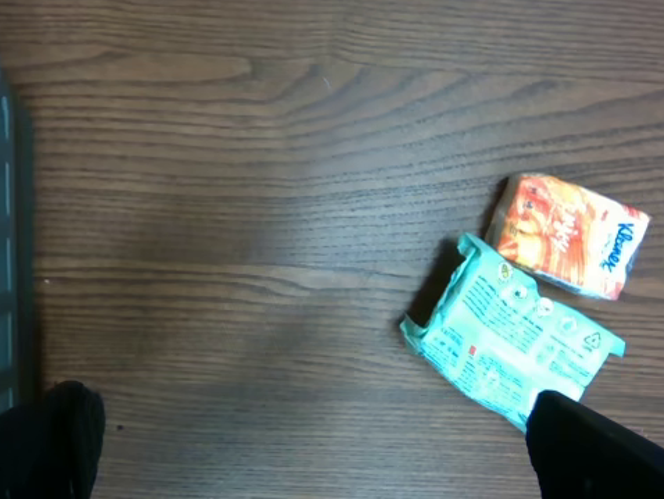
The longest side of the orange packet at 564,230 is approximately 8 centimeters.
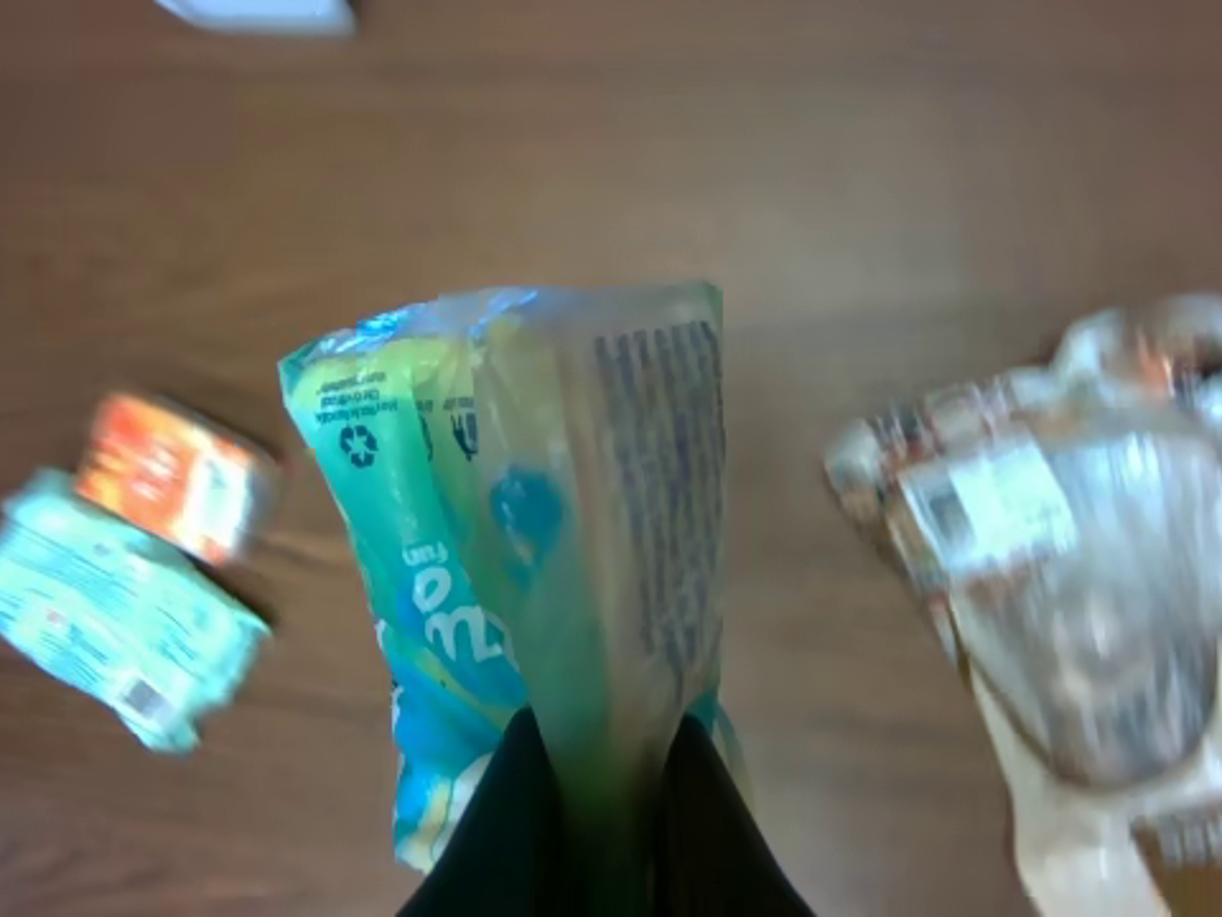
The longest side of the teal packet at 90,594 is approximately 12 centimeters.
